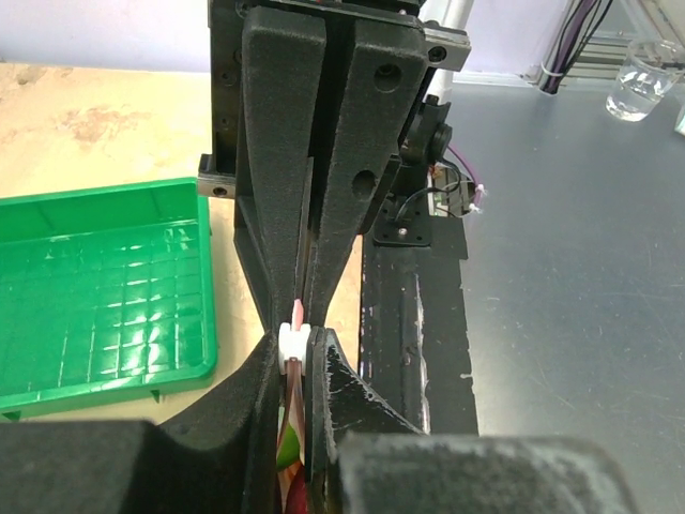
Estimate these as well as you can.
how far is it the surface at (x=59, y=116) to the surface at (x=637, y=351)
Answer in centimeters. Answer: 81.8
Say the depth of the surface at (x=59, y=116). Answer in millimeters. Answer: 672
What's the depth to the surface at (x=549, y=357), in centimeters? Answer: 47.5
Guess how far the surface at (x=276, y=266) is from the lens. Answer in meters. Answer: 0.145
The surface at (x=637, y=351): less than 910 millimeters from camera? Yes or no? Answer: yes
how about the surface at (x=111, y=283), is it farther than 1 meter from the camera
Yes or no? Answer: no
